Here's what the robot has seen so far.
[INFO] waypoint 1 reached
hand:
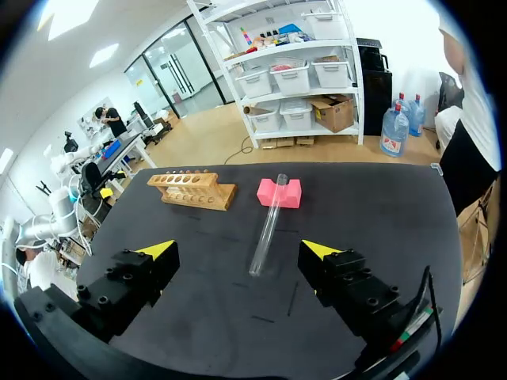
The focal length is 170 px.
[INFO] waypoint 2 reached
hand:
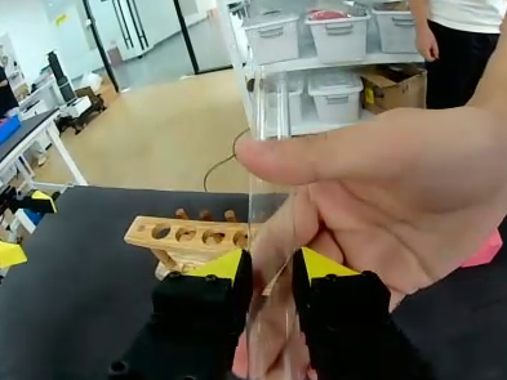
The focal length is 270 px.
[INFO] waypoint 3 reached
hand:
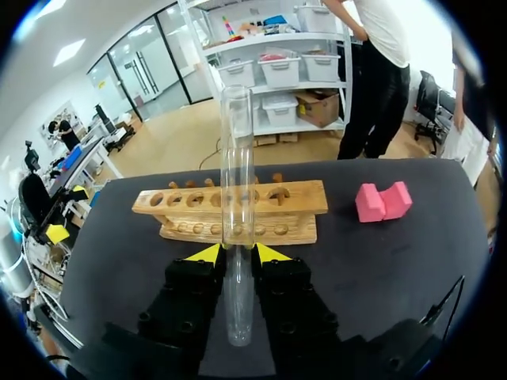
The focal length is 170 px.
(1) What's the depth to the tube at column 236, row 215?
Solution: 0.103 m
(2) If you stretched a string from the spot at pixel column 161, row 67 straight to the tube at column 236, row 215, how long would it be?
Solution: 3.812 m
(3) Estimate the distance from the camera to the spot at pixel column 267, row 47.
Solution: 0.854 m
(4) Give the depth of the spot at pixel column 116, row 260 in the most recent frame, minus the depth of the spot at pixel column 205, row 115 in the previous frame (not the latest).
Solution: -2.162 m
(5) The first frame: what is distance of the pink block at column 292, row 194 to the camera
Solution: 0.291 m
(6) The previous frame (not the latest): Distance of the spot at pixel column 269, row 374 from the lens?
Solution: 0.086 m
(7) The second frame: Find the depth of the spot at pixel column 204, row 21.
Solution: 2.883 m
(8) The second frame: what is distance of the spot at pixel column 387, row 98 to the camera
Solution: 1.294 m
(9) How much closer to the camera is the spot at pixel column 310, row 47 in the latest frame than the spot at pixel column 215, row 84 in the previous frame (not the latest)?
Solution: 1.785 m
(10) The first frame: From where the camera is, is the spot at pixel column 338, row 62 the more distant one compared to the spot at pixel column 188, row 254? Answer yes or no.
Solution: Yes
